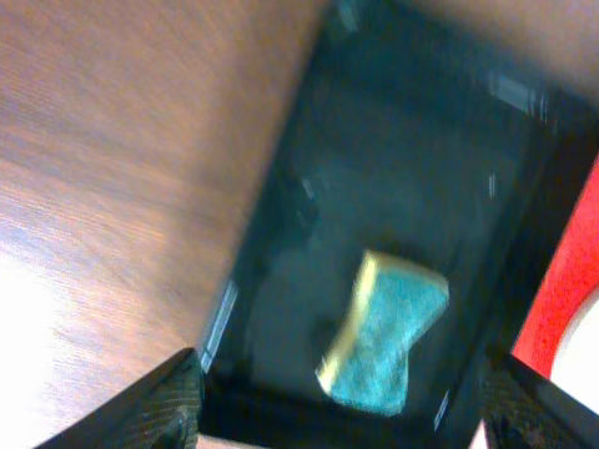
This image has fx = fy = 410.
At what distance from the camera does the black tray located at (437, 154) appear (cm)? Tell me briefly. I'd estimate 26.9 cm.
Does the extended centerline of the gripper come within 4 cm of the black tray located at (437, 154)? no
